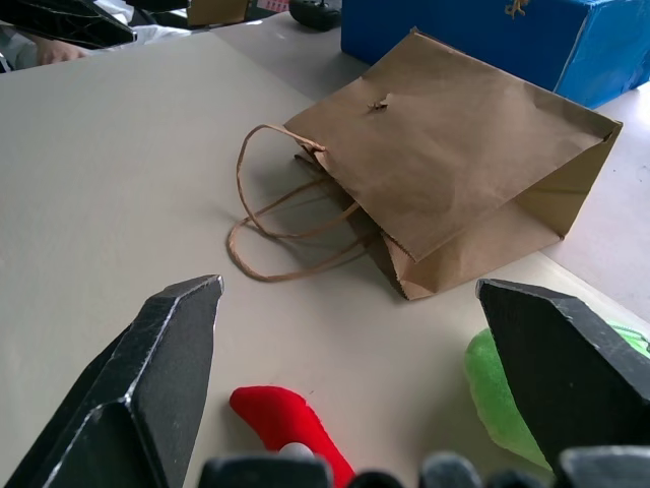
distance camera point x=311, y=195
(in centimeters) around 31.2 centimeters
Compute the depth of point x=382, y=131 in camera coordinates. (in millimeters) around 278 millimeters
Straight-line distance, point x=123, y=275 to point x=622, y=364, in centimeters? around 25.9 centimeters
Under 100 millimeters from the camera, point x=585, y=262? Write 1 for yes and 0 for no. 0
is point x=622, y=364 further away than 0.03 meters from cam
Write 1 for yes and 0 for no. 1
